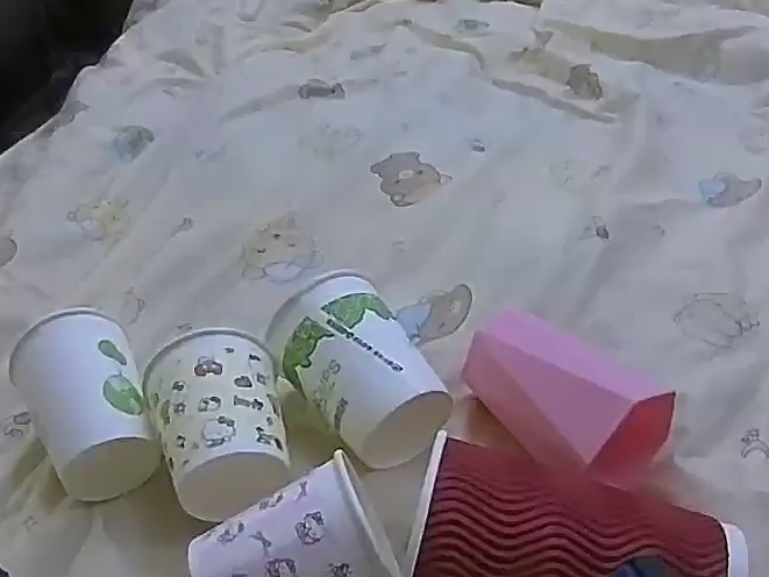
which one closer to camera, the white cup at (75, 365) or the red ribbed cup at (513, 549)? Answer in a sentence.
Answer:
From the camera's viewpoint, the closer of the white cup at (75, 365) and the red ribbed cup at (513, 549) is the red ribbed cup.
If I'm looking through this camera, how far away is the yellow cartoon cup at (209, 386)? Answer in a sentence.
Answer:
The camera is separated from the yellow cartoon cup at (209, 386) by 32.8 centimeters.
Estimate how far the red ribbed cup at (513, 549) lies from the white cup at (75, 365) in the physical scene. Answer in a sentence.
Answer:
Taking depth into account, the white cup at (75, 365) and the red ribbed cup at (513, 549) are 22.9 centimeters apart.
